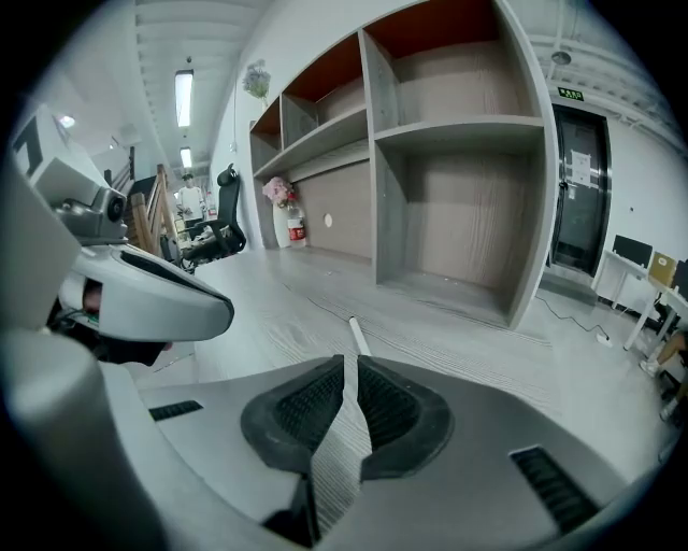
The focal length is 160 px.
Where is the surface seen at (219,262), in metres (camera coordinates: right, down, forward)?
(-0.555, -0.064, 0.598)

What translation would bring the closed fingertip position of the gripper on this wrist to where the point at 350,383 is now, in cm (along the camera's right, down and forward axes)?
(1.1, 5.1, 3.5)

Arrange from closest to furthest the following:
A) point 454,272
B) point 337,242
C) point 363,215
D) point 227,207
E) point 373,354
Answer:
1. point 373,354
2. point 454,272
3. point 363,215
4. point 337,242
5. point 227,207

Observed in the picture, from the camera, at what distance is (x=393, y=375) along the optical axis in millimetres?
76

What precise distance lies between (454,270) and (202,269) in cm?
84.7

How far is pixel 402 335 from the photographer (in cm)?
19.6

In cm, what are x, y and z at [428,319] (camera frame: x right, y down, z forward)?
(11.8, 6.2, 21.8)

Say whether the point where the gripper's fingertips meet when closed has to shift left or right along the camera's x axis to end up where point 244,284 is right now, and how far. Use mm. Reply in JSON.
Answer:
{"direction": "left", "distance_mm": 251}

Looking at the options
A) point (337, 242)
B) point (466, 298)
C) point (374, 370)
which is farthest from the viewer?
point (337, 242)

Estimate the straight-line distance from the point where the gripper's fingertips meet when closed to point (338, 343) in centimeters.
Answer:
9.0

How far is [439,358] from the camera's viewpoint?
0.155 metres

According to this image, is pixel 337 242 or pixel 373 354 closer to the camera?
pixel 373 354

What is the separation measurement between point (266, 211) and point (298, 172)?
236mm

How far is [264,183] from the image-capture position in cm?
61.4

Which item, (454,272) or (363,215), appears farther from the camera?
(363,215)

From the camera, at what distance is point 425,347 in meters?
0.173

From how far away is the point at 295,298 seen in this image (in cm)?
29.6

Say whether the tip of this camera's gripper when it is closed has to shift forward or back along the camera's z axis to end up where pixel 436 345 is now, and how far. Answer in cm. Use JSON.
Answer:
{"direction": "forward", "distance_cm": 6.6}

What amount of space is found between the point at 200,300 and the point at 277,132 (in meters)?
0.849

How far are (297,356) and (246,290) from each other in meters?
0.247

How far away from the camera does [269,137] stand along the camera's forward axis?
55.6cm

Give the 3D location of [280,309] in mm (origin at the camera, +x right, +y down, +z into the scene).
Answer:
(-116, 56, 265)

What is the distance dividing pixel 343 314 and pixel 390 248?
178 millimetres

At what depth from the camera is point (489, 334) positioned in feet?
0.562

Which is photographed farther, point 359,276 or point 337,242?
point 337,242

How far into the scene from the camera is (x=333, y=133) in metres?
0.302

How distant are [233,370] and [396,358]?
0.616ft
